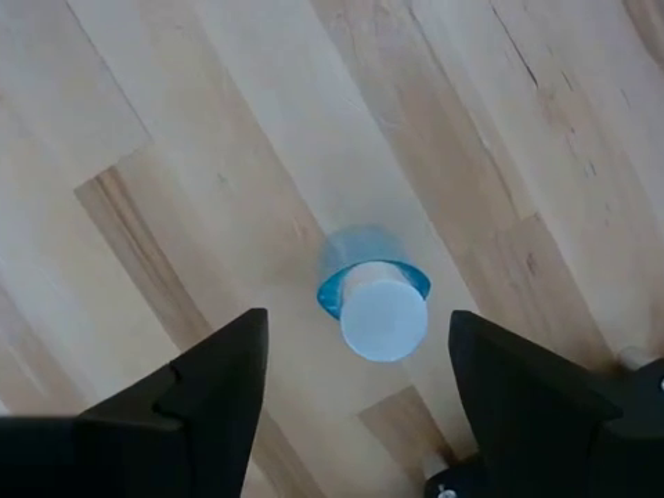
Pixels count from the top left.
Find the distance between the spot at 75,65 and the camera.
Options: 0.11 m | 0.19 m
0.19 m
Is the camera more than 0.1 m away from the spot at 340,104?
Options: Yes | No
Yes
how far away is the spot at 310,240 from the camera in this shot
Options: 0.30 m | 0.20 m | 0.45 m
0.20 m
